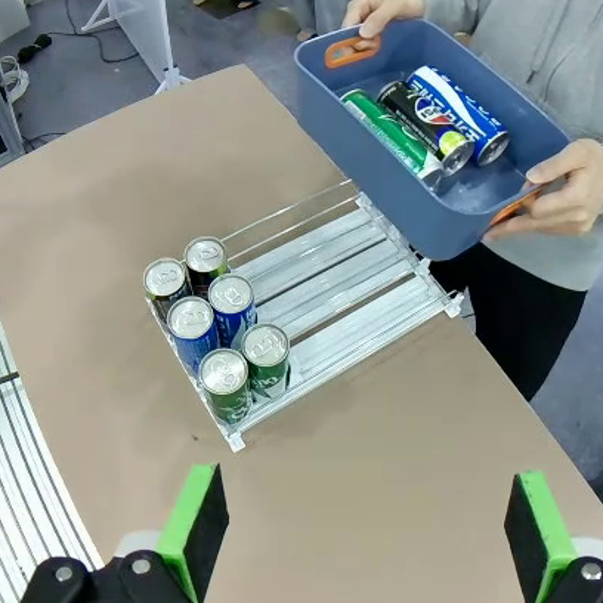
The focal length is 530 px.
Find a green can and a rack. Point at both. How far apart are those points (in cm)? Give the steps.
Green can: at (265, 345), depth ~ 56.5 cm
Rack: at (337, 278), depth ~ 76.8 cm
Difference across the image ~ 11.5 cm
Depth difference = 76.8 - 56.5 = 20.3 cm
Straight-line distance = sqrt(difference across the image**2 + depth difference**2) = sqrt(11.5**2 + 20.3**2) = 23.3 cm
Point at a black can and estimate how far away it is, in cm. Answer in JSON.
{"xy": [410, 105], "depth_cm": 54.1}
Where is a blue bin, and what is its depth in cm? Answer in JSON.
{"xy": [445, 222], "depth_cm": 47.2}
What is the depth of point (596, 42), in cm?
50.8
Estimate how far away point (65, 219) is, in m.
0.758
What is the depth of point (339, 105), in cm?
49.1
